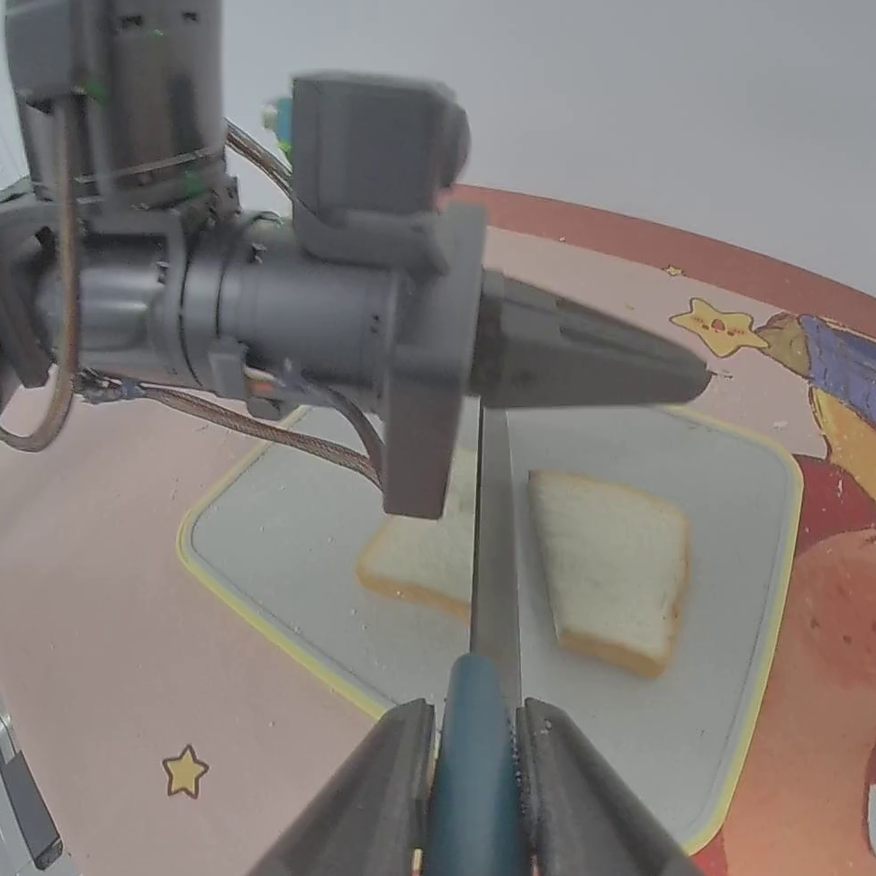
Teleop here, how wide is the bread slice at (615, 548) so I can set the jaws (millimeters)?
~54 mm.
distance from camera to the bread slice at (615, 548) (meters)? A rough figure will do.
~0.18 m.
